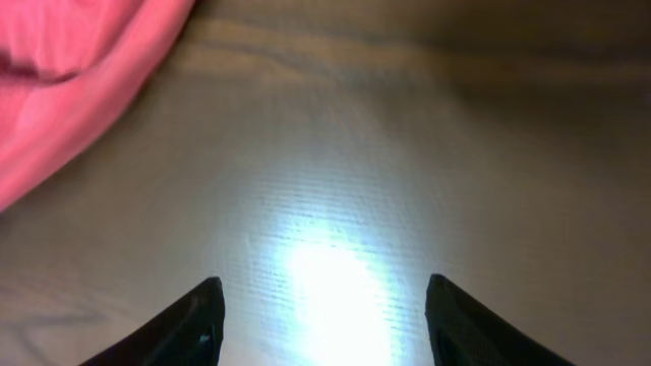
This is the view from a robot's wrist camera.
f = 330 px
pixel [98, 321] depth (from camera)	254 millimetres
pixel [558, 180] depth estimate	154 millimetres
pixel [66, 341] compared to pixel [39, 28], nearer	pixel [39, 28]
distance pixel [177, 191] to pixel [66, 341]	178 millimetres
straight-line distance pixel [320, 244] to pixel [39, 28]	230 millimetres
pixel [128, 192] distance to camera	222 millimetres
